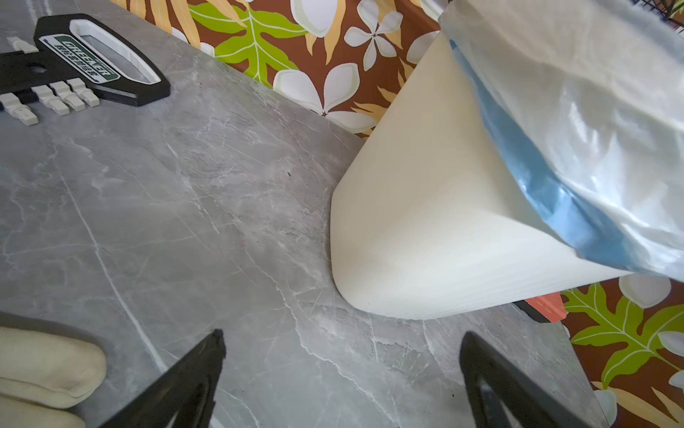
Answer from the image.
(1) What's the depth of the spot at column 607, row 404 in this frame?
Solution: 20.9 inches
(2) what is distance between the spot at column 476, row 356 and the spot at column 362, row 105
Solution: 19.4 inches
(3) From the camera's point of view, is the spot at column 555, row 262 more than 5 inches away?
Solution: yes
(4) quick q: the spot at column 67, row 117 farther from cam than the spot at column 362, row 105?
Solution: no
